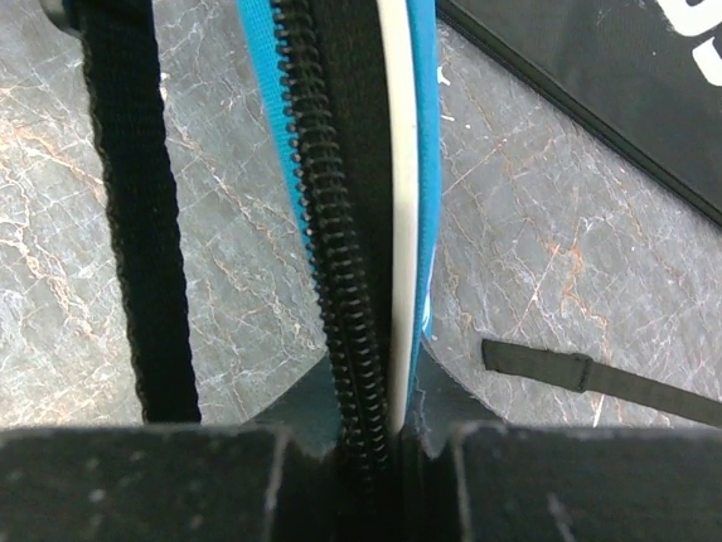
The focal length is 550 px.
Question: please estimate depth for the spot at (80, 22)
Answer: 7 centimetres, roughly.

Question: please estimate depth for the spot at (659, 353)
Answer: 35 centimetres, roughly.

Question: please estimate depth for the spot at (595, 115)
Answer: 31 centimetres, roughly.

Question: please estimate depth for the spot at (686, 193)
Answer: 34 centimetres, roughly.

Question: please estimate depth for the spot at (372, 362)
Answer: 7 centimetres, roughly.

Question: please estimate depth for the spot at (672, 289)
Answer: 35 centimetres, roughly.

